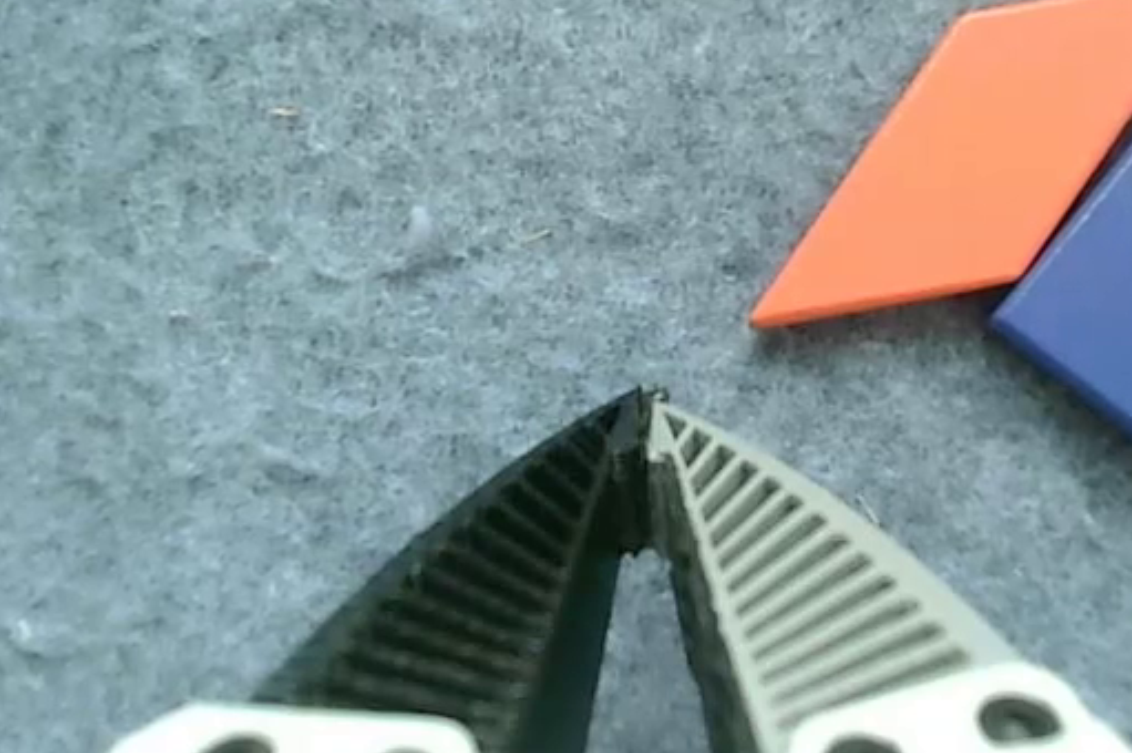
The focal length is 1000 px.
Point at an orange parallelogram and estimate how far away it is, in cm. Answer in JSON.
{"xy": [993, 142], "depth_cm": 12.5}
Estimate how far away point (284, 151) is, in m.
0.146
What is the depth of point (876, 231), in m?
0.126
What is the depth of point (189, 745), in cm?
7.2
